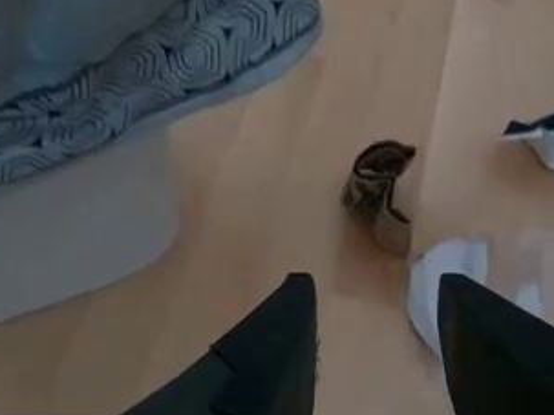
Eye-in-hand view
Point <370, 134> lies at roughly 41 centimetres from the camera.
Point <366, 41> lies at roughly 45 centimetres from the camera.
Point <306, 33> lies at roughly 19 centimetres from the camera.
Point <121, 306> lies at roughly 35 centimetres from the camera.
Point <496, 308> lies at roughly 9 centimetres from the camera.
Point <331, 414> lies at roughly 33 centimetres from the camera.
